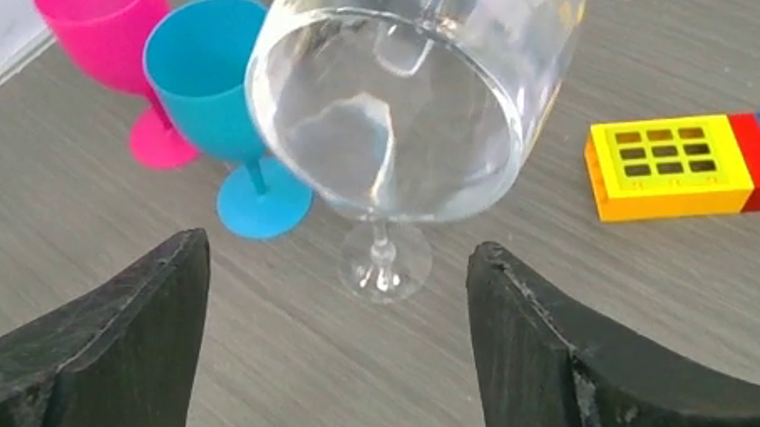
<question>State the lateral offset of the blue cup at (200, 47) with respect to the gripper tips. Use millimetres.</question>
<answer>94 mm left</answer>
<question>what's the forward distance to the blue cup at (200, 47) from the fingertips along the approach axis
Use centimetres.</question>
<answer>28.0 cm</answer>
